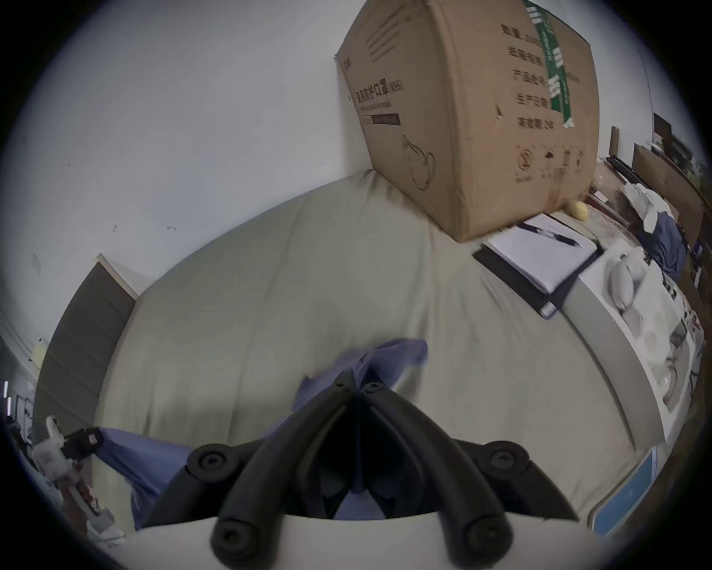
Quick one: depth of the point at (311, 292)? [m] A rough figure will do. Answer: 0.37m
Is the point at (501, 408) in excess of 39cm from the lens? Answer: no
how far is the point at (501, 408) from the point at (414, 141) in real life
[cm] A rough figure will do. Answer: 46cm
